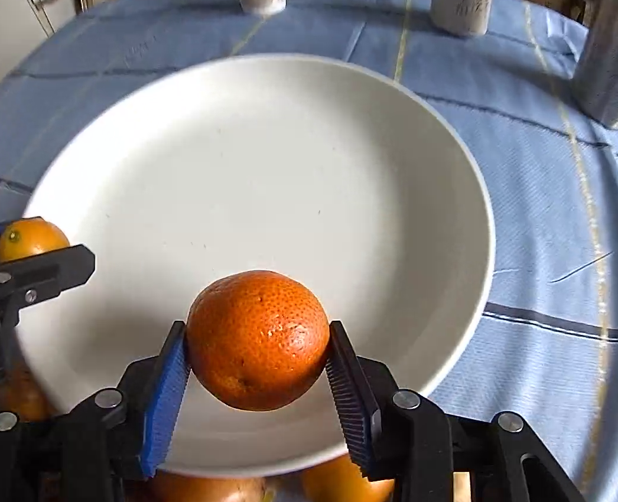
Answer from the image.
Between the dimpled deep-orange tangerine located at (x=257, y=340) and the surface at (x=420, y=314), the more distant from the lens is the surface at (x=420, y=314).
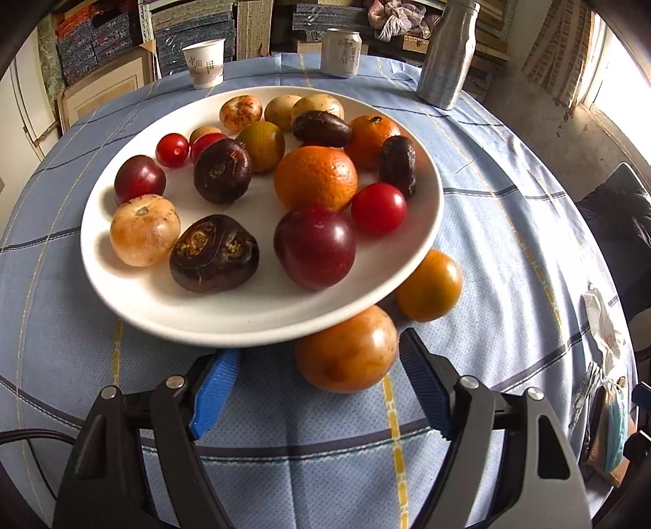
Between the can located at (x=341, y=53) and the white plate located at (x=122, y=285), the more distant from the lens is the can.
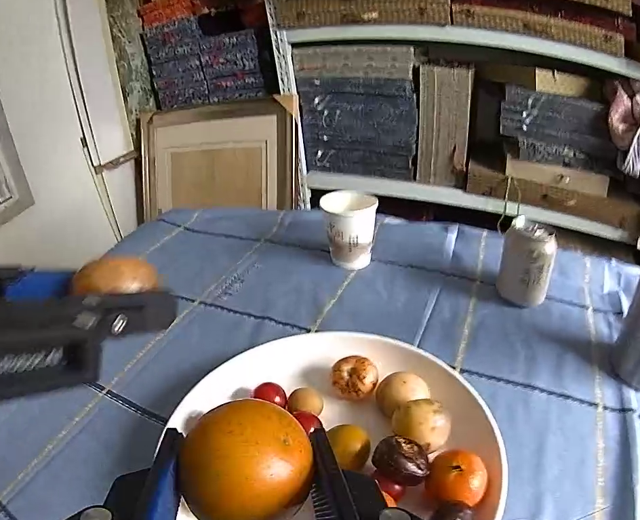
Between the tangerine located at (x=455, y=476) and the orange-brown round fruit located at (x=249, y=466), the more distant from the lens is the tangerine.
